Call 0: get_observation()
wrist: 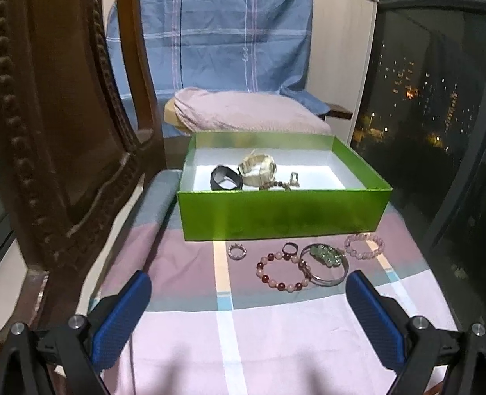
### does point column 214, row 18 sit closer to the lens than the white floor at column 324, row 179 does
No.

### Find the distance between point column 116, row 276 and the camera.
~0.193 metres.

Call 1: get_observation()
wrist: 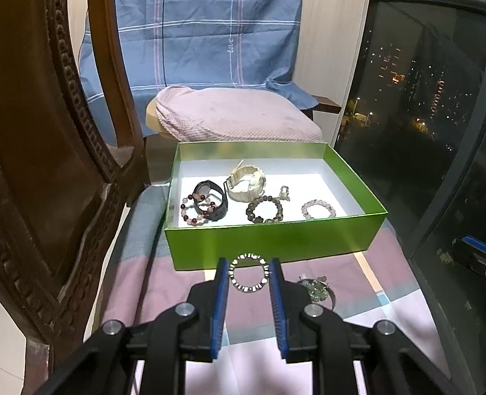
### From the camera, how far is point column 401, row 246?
~0.817 metres.

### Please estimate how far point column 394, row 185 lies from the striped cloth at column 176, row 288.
~0.975 metres.

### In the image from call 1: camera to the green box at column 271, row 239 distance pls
~0.258 metres.

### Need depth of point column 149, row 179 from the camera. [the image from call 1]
~0.371 metres.

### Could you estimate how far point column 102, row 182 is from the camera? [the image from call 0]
~0.206 metres.

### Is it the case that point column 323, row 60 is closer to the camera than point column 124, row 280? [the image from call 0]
No.

